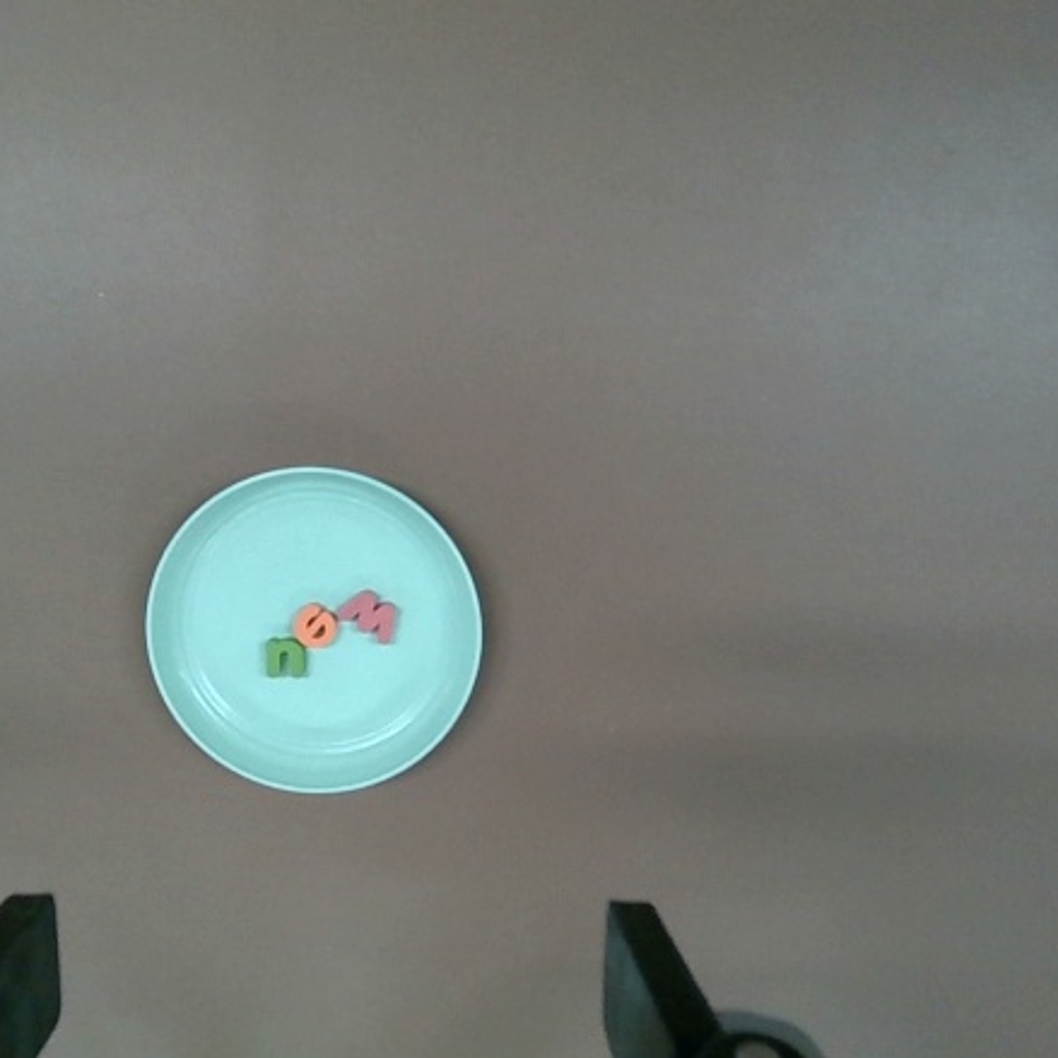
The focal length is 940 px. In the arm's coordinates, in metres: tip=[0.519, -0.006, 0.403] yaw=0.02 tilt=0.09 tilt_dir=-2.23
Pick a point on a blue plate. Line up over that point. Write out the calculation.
Blue plate: at (285, 541)
Where the gripper would land: (412, 560)
Gap right in the picture ≈ -0.076 m
Gap up in the picture ≈ 0.013 m
Picture right, in the arm's axes = (cos(yaw), sin(yaw)) = (cos(0.02), sin(0.02)) = (1.000, 0.020)
Picture up, in the arm's axes = (-sin(yaw), cos(yaw)) = (-0.020, 1.000)
Move = gap right · picture right + gap up · picture up = -0.076 · (1.000, 0.020) + 0.013 · (-0.020, 1.000) = (-0.076, 0.011) m
Target = tip + move = (0.519, -0.006) + (-0.076, 0.011) = (0.443, 0.005) m
Distance to move = √((-0.076)² + 0.011²) = 0.077 m
Lined up to begin with (within 0.02 m)? 0.077 ≥ 0.02, so no
